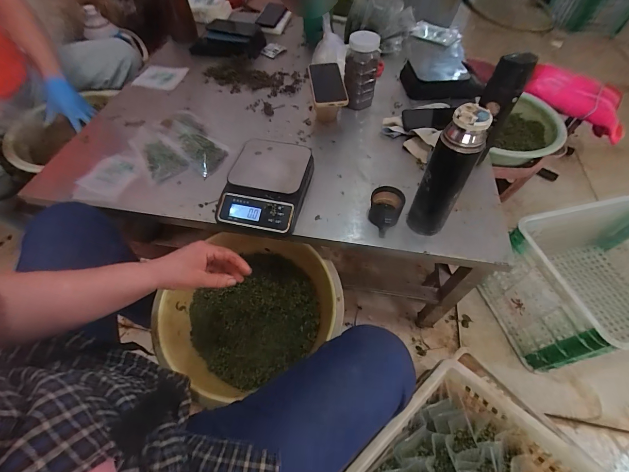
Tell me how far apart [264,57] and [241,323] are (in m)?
0.903

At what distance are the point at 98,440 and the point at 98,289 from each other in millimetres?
214

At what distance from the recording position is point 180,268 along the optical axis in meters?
0.428

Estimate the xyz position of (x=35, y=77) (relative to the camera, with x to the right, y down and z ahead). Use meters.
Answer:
(-0.868, -0.496, 0.934)

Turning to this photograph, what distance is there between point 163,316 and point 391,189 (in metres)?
0.521

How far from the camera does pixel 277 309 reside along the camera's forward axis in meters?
0.707

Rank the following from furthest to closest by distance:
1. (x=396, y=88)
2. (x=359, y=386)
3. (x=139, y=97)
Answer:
1. (x=139, y=97)
2. (x=396, y=88)
3. (x=359, y=386)

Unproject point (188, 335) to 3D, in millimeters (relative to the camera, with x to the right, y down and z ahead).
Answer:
(-278, 220, 661)

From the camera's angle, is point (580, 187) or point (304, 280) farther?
point (580, 187)

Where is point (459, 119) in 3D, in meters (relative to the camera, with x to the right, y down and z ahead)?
(0.200, -0.161, 0.414)

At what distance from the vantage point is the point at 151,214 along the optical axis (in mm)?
611

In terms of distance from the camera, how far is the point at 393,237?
1.926 feet

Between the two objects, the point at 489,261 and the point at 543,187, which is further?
the point at 543,187

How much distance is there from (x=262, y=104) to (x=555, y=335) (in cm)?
98.4

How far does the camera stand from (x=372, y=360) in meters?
0.389

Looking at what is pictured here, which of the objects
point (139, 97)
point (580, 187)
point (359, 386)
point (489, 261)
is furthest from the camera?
point (580, 187)

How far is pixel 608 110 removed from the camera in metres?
1.132

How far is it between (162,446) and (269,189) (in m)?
0.414

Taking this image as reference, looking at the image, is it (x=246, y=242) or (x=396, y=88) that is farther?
(x=396, y=88)

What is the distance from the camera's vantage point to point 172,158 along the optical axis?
0.700 meters

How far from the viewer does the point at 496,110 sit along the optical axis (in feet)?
1.931

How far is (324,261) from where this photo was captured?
2.064ft

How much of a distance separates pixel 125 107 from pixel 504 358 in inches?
58.67
